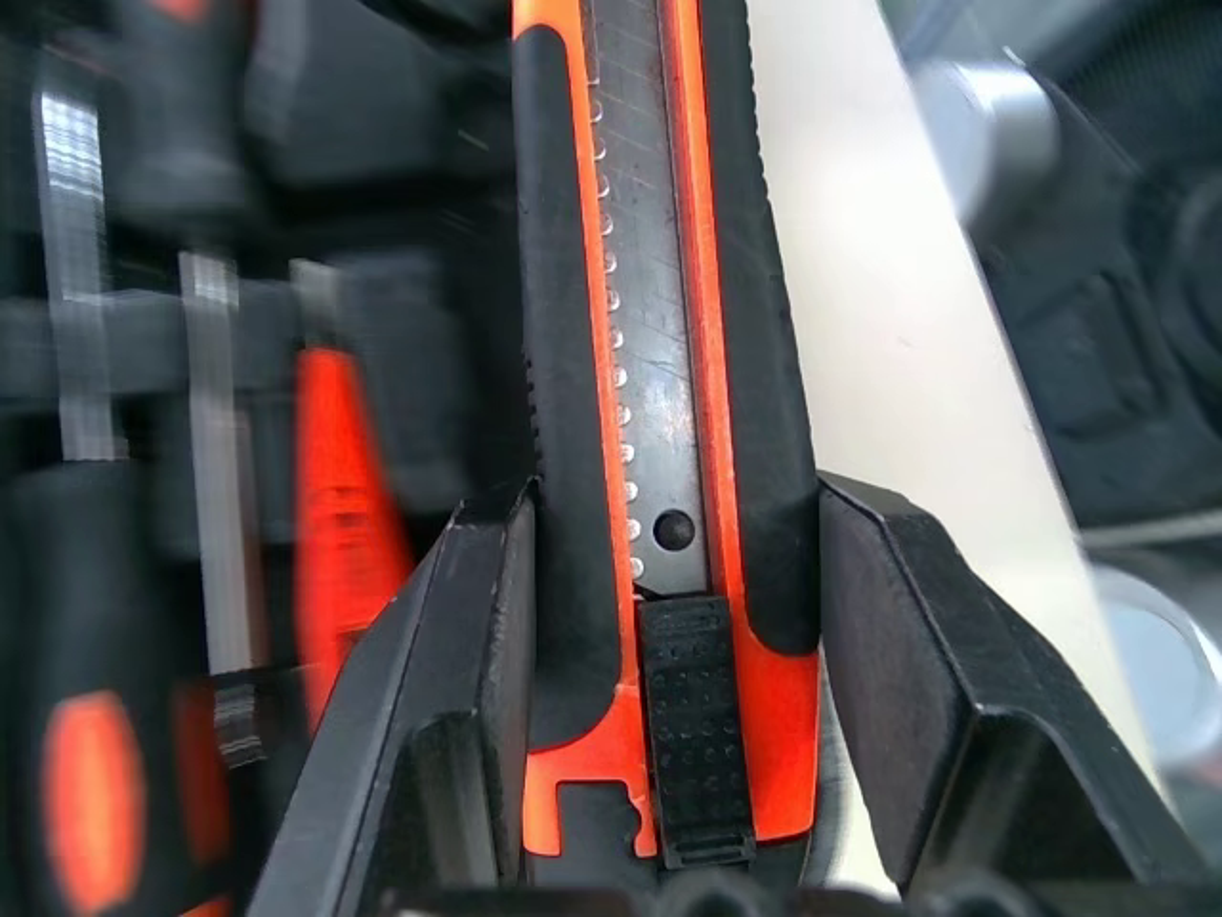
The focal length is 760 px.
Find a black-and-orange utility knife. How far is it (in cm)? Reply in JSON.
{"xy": [676, 688], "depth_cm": 9.4}
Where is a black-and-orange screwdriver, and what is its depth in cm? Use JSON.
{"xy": [125, 774], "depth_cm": 11.6}
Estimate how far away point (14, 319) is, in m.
0.14
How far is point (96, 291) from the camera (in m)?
0.14
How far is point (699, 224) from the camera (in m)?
0.10
